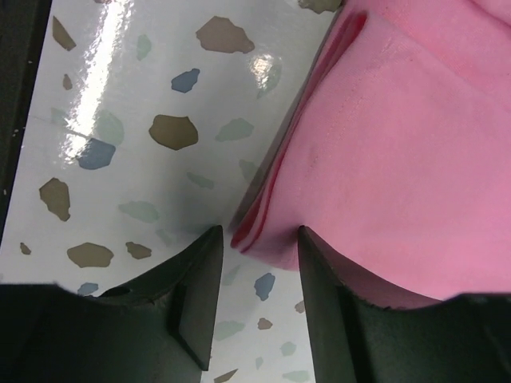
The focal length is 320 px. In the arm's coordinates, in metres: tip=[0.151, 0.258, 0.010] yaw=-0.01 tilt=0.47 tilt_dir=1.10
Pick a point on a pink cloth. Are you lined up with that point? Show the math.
Pink cloth: at (393, 161)
Going straight down, the gripper lands at: (258, 234)
Gap right in the picture ≈ 0.067 m
Gap up in the picture ≈ 0.030 m
Picture right, in the arm's axes = (cos(yaw), sin(yaw)) = (cos(-0.01), sin(-0.01)) = (1.000, -0.010)
Picture up, in the arm's axes = (-sin(yaw), cos(yaw)) = (0.010, 1.000)
Move = gap right · picture right + gap up · picture up = 0.067 · (1.000, -0.010) + 0.030 · (0.010, 1.000) = (0.067, 0.029) m
New position = tip + move = (0.151, 0.258) + (0.067, 0.029) = (0.218, 0.287) m
Length of the move = √(0.067² + 0.029²) = 0.073 m
Lined up (within 0.02 m)? 0.073 ≥ 0.02, so no
